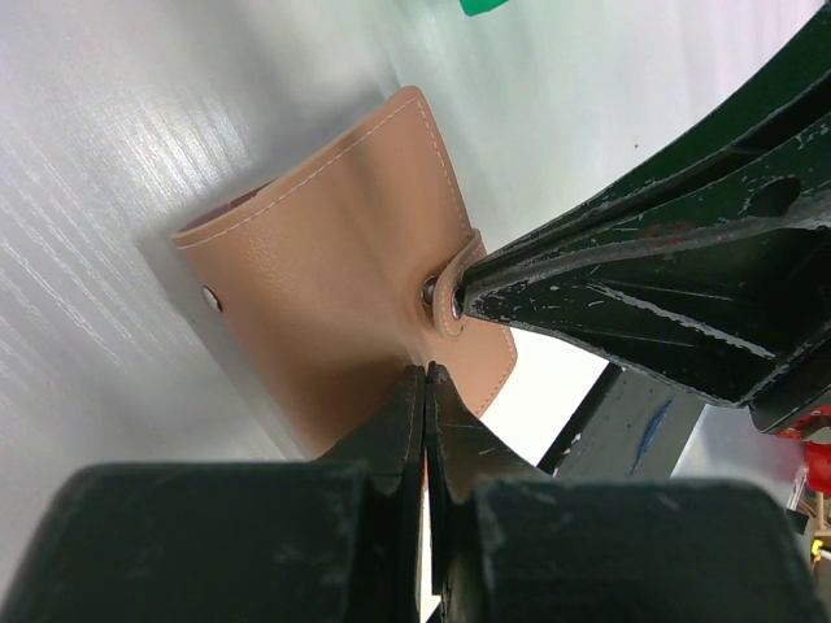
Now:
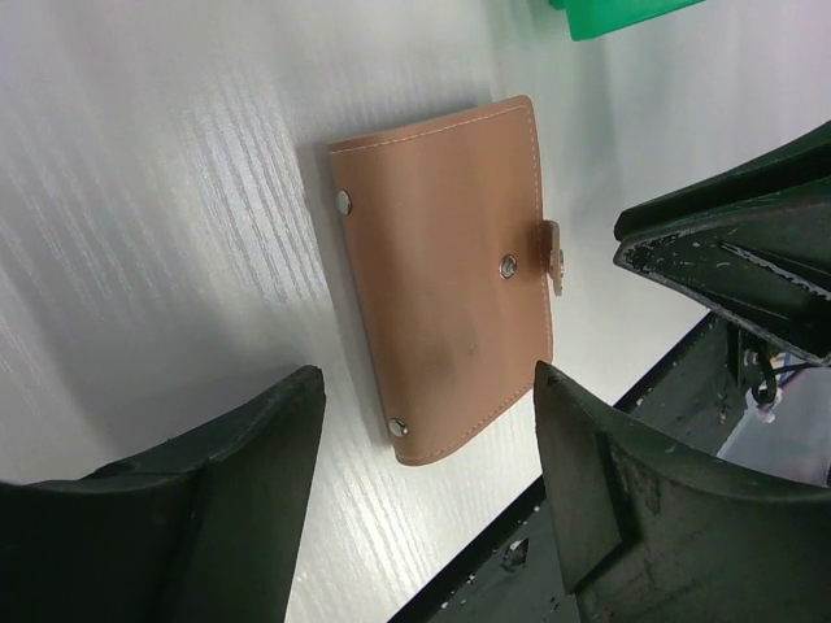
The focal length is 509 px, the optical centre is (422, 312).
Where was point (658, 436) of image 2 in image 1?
on the gripper
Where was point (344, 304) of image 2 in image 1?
[252, 395]
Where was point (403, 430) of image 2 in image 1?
hidden
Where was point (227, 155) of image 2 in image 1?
[43, 285]
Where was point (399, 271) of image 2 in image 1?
[299, 358]
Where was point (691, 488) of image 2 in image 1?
on the gripper
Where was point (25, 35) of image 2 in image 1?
out of view
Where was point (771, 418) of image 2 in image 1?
hidden
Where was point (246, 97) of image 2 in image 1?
[45, 209]
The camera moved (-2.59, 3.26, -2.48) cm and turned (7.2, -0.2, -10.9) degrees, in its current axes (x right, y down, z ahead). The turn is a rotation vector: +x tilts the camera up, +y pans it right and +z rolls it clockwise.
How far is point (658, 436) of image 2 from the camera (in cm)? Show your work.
Match in image 1: it moves with the camera, so can't triangulate
Estimated depth ~ 9.0 cm
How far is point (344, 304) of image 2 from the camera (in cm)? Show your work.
Match in image 1: (252, 395)
Lens distortion: small
With the camera's turn undone = (252, 395) rotated by (-7.2, 0.2, 10.9) degrees = (231, 427)
Parallax in y = 427 - 304 = 123 px
Pixels from centre = 427 - 312 = 115 px
Depth = (focal length * move down - pixels from centre * move ahead) / parallax = (509 * 3.26 - 115 * (-2.48)) / 123 = (1659.34 - (-285.2)) / 123 = 1944.54 / 123 = 15.8 cm
